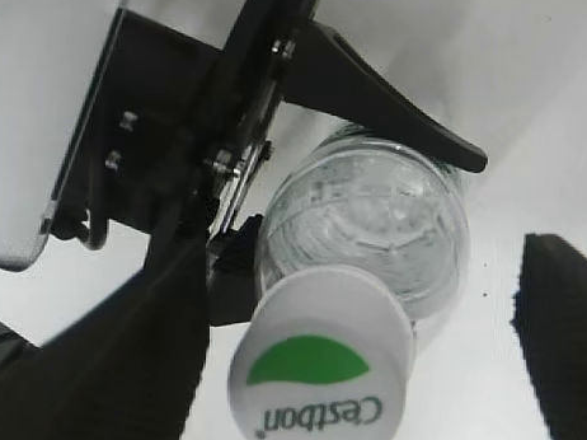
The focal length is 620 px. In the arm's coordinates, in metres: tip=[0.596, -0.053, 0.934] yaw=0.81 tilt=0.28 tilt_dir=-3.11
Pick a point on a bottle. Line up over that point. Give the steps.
Bottle: pixel (366, 209)
Going straight down, the gripper lands at: (365, 284)
Offset right in the picture ~ -0.009 m
Offset up in the picture ~ -0.002 m
Picture right, in the arm's axes = (cos(yaw), sin(yaw)) = (cos(0.81), sin(0.81)) = (0.689, 0.724)
Picture up, in the arm's axes = (-sin(yaw), cos(yaw)) = (-0.724, 0.689)
Move = offset right * picture right + offset up * picture up = -0.009 * (0.689, 0.724) + (-0.002) * (-0.724, 0.689) = (-0.005, -0.008) m
New position = tip + move = (0.596, -0.053) + (-0.005, -0.008) = (0.591, -0.061) m
Length of the move = sqrt((-0.005)**2 + (-0.008)**2) = 0.009 m
Lined up to begin with (within 0.02 m)? 0.009 < 0.02, so yes
